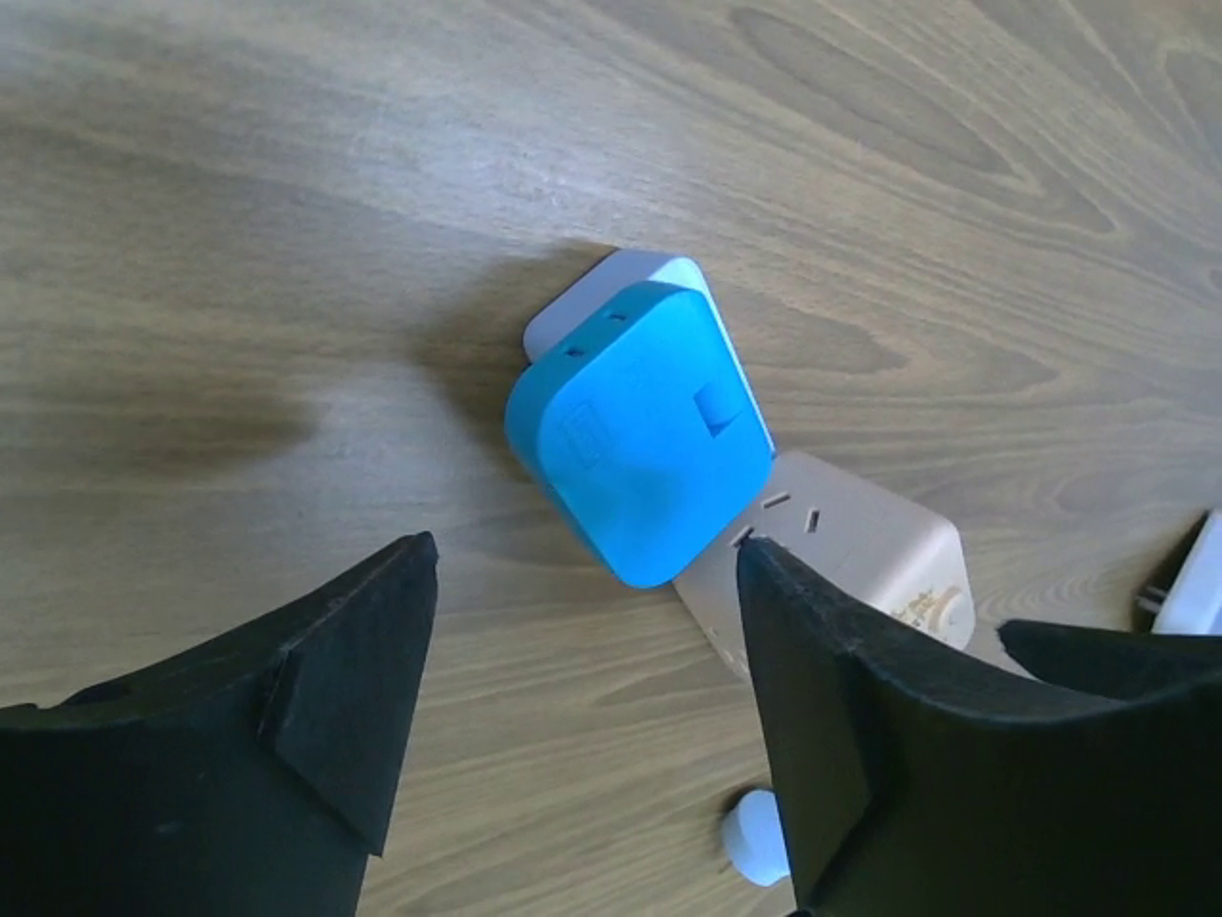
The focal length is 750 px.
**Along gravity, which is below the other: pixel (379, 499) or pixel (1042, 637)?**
Pixel (379, 499).

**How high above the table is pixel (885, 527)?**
About 7 centimeters.

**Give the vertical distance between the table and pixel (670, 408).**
About 5 centimeters.

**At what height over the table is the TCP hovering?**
About 6 centimeters.

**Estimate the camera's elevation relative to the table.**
About 17 centimeters.

